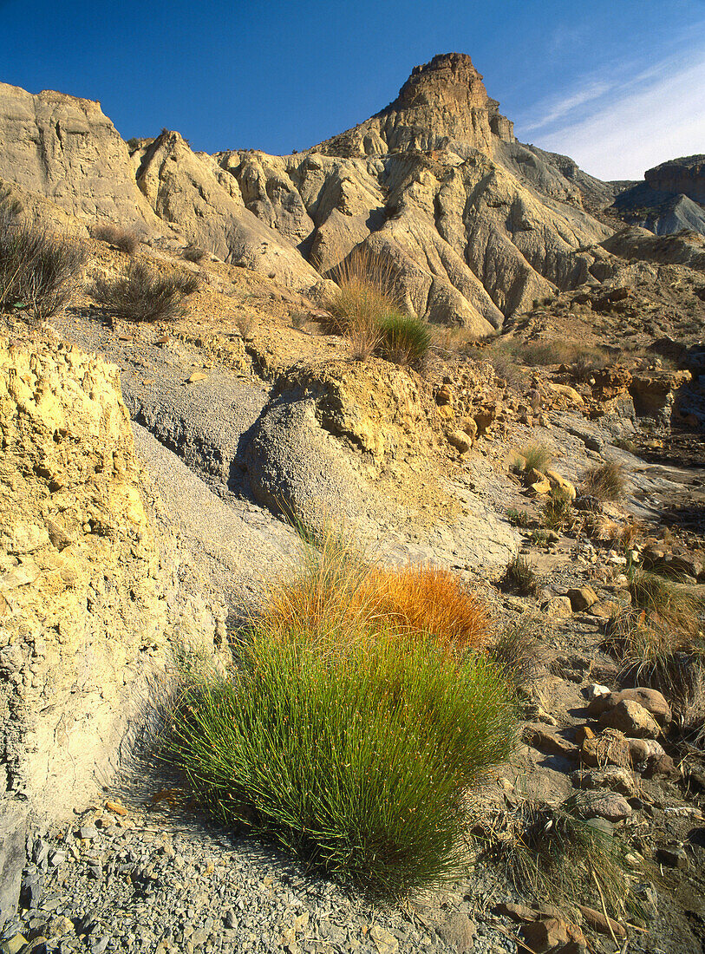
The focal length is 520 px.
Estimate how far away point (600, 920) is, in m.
2.12
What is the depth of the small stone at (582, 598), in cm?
490.6
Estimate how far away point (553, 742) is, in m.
3.18
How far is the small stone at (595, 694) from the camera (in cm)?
368.0
